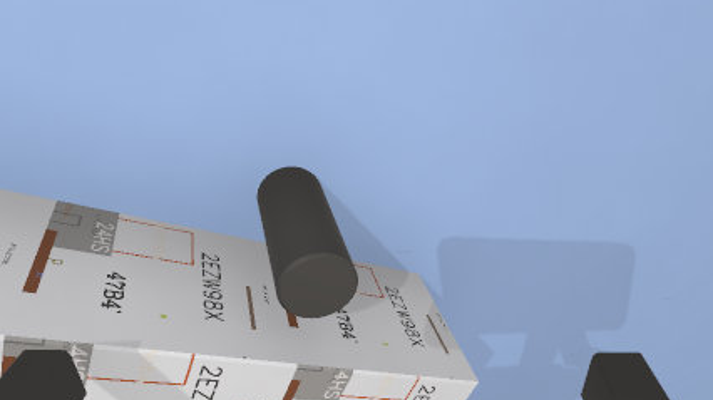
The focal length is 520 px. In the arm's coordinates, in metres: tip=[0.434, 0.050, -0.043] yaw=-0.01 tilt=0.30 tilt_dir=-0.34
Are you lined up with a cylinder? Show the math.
Cylinder: at (305, 245)
Spot straight below the gripper: (303, 272)
Offset right in the image ≈ 0.002 m
Offset up in the image ≈ 0.004 m
Image right, in the arm's axes = (cos(yaw), sin(yaw)) = (cos(-0.01), sin(-0.01)) = (1.000, -0.010)
Image up, in the arm's axes = (-sin(yaw), cos(yaw)) = (0.010, 1.000)
Move = offset right · image right + offset up · image up = 0.002 · (1.000, -0.010) + 0.004 · (0.010, 1.000) = (0.002, 0.004) m
Target = tip + move = (0.434, 0.050) + (0.002, 0.004) = (0.436, 0.054) m
Length of the move = √(0.002² + 0.004²) = 0.004 m
Lined up (within 0.02 m)? 0.004 < 0.02, so yes
